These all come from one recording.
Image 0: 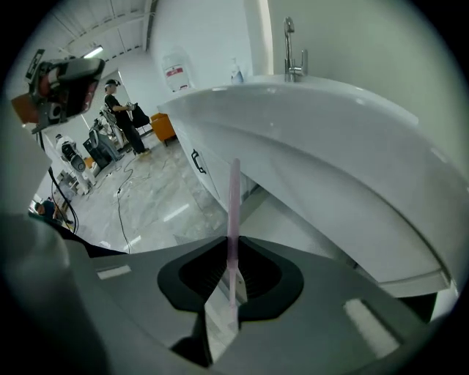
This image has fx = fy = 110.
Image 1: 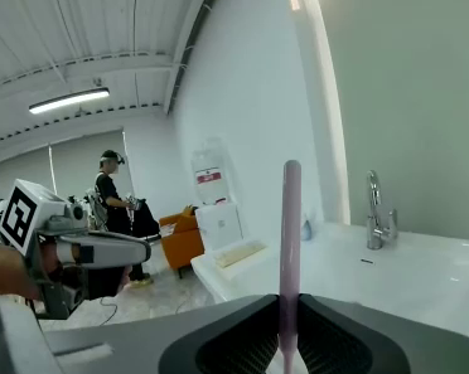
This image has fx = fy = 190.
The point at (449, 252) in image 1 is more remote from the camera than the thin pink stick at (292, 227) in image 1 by 15.5 cm.
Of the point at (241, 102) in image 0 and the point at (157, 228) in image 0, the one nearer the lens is the point at (241, 102) in image 0.
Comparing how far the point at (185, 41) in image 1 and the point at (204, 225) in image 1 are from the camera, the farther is the point at (185, 41) in image 1.
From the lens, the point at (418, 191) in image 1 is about 44.9 cm away.
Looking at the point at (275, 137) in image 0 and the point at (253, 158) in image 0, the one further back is the point at (253, 158) in image 0.
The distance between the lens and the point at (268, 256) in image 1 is 67.4 cm.
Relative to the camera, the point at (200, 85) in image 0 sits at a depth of 85.8 cm.
